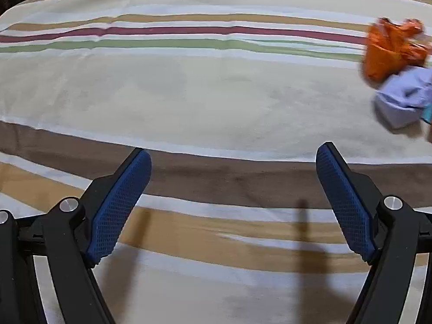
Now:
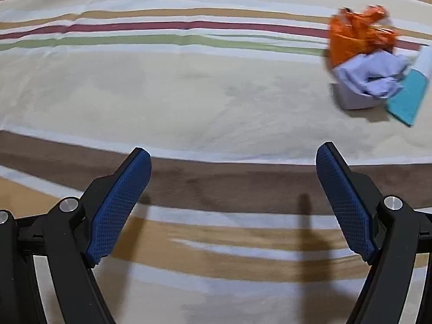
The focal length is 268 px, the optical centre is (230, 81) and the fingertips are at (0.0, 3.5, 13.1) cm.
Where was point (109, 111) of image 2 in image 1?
[151, 112]
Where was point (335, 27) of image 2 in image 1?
[372, 36]
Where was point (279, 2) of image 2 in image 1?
[314, 9]
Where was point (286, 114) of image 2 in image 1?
[324, 116]
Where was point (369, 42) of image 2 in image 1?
[403, 57]
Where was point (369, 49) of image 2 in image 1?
[403, 63]
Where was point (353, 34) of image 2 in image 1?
[389, 46]
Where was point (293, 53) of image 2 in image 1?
[329, 59]
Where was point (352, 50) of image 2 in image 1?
[387, 62]
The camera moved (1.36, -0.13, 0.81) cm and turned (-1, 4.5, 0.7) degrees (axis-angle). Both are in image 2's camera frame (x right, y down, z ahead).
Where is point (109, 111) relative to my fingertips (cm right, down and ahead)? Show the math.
In image 1: (151, 112)
Lens distortion: too large to triangulate
Depth by eye ≈ 16.0 cm
Right of the camera ≈ -7.9 cm
Down from the camera ≈ 1.9 cm
From the fingertips = (right, down, depth) - fingertips = (-7.9, 1.9, 16.0) - (0.0, 3.5, 13.1) = (-7.9, -1.6, 2.9) cm
Between the fingers? no
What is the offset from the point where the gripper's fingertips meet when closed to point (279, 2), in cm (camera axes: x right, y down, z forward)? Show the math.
In image 1: (314, 9)
Lens distortion: too large to triangulate
Depth by eye ≈ 24.3 cm
Right of the camera ≈ 4.7 cm
Down from the camera ≈ -7.4 cm
From the fingertips = (right, down, depth) - fingertips = (4.7, -7.4, 24.3) - (0.0, 3.5, 13.1) = (4.7, -10.9, 11.2) cm
Between the fingers? no
